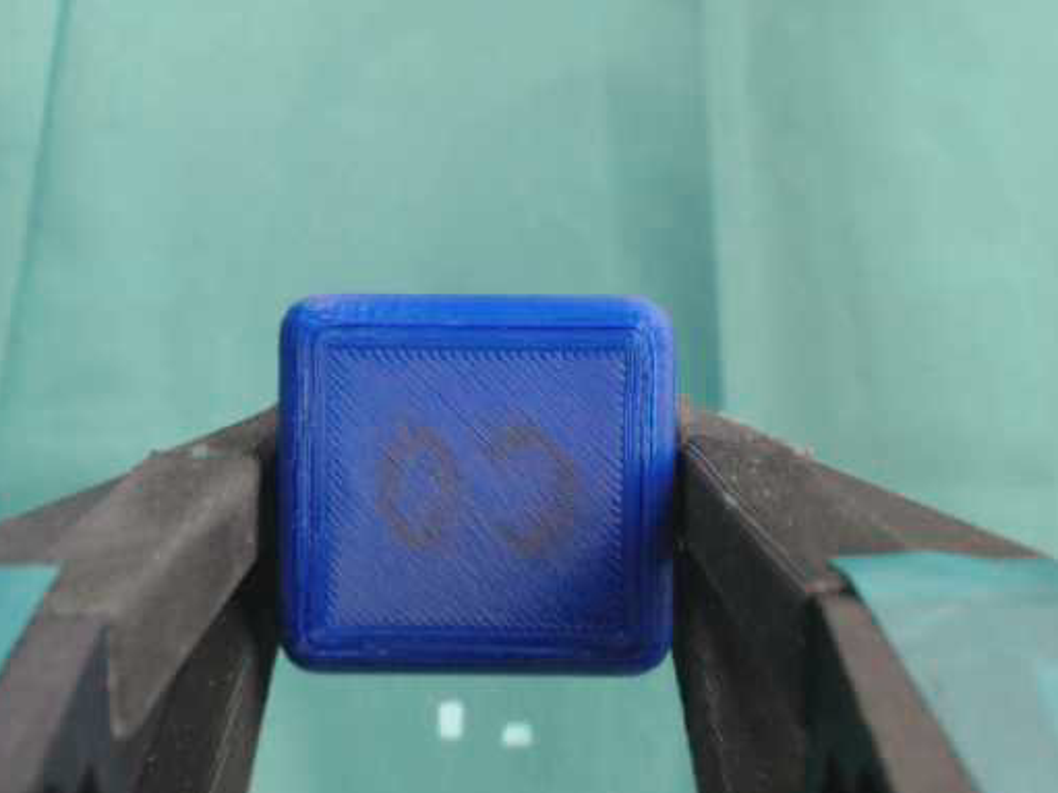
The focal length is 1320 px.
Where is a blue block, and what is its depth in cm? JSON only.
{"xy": [481, 444], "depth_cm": 14.0}
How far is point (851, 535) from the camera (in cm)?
11.1
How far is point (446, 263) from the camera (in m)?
0.464
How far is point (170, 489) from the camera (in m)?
0.124
